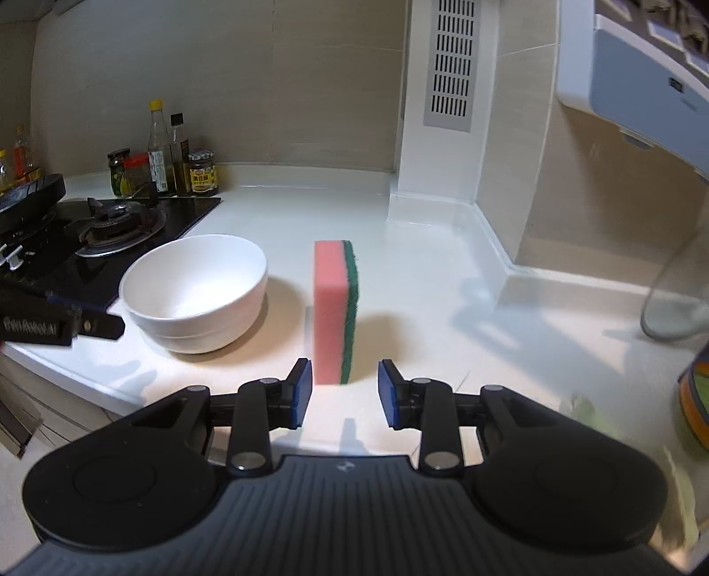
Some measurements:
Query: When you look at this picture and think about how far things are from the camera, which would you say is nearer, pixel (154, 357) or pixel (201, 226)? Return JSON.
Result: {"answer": "pixel (154, 357)"}
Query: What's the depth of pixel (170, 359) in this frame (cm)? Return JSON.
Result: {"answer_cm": 31.5}
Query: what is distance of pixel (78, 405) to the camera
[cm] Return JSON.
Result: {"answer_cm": 33.4}
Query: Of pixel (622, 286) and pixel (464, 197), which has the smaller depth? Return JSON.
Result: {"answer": "pixel (622, 286)"}
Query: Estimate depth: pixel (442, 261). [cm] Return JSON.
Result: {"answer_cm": 49.9}
